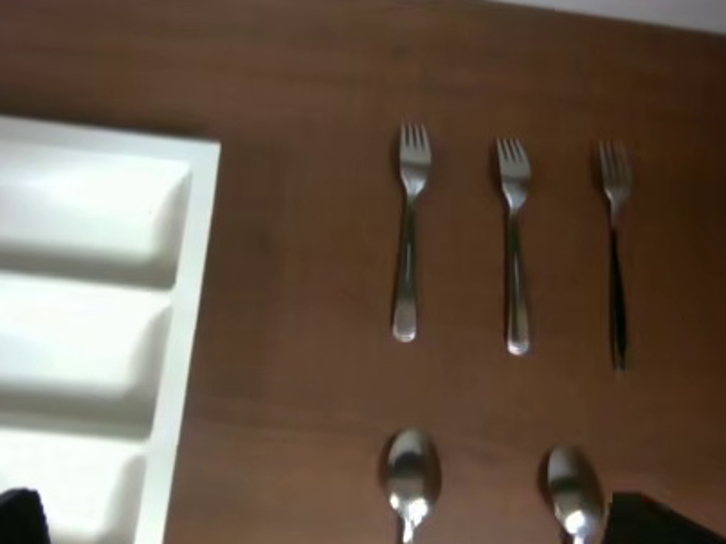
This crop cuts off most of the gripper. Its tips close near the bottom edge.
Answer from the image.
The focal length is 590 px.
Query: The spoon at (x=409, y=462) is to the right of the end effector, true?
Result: Yes
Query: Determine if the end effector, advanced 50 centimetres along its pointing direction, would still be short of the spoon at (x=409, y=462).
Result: No
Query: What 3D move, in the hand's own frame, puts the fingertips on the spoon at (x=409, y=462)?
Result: 6.5 centimetres to the right, 21.4 centimetres down, 27.5 centimetres forward
